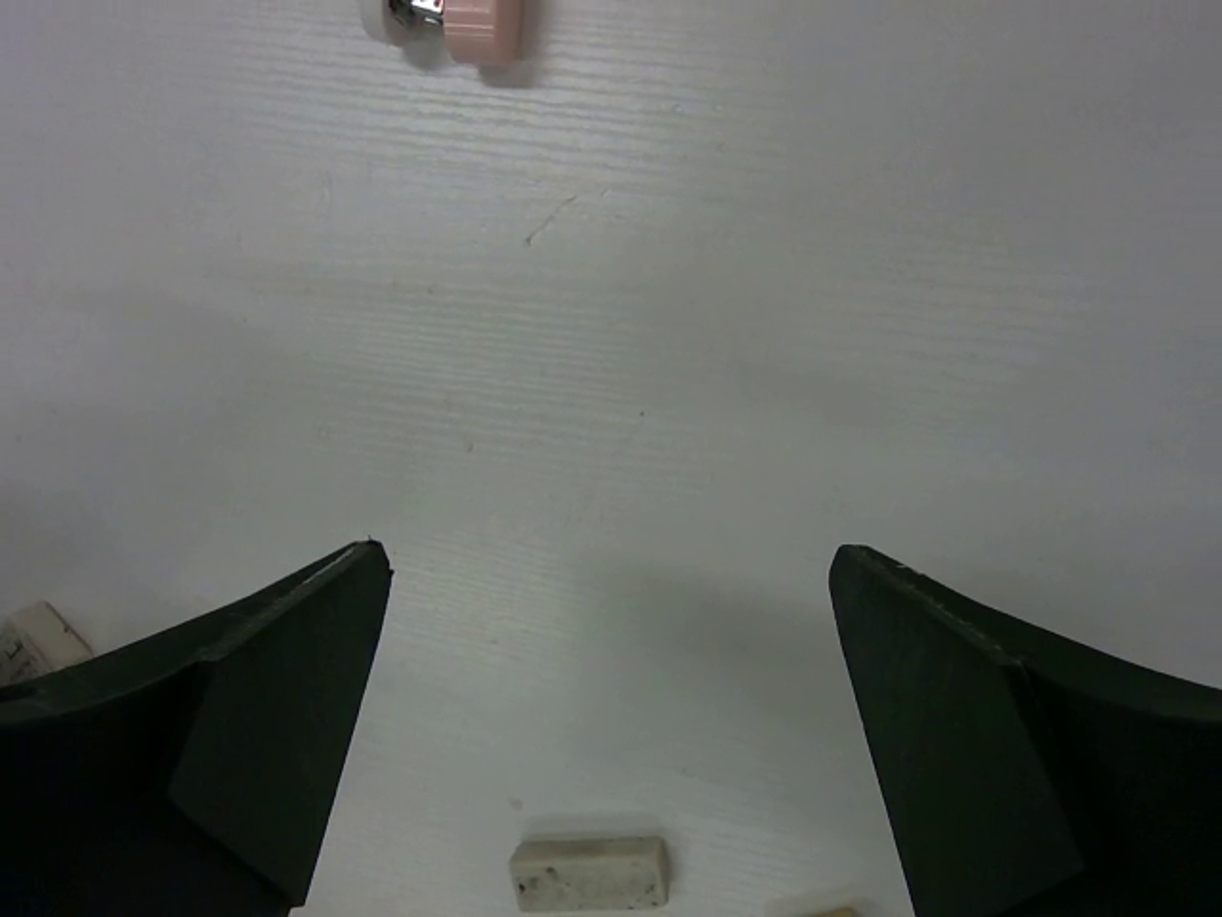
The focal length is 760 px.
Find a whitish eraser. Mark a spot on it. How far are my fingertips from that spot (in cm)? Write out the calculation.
Where the fingertips would meet: at (604, 560), depth ≈ 14.9 cm
Whitish eraser: at (589, 874), depth ≈ 25.3 cm
Ahead = object depth − fingertip depth = 25.3 − 14.9 = 10.4 cm
Right of the fingertips ≈ -0.5 cm
Down from the fingertips ≈ 12.1 cm
Straight-line distance = √(ahead² + right² + down²) = √(10.4² + (-0.5)² + 12.1²) = 16.0 cm
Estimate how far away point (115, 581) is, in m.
0.281
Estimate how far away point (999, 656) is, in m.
0.087
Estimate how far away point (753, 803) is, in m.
0.246
